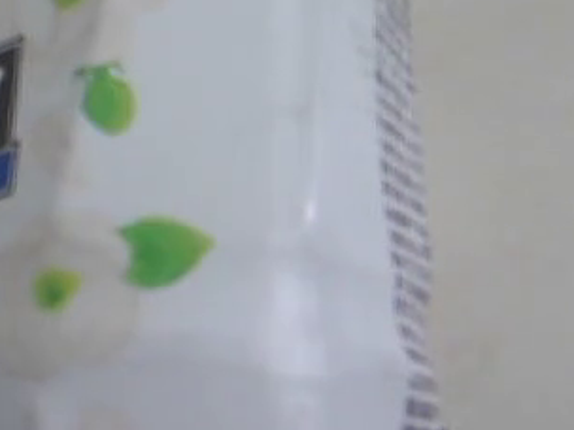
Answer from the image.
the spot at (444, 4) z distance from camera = 21 cm
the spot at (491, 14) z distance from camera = 21 cm
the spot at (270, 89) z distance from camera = 9 cm
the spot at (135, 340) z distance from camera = 8 cm
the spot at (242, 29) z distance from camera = 9 cm
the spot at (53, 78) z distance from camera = 9 cm
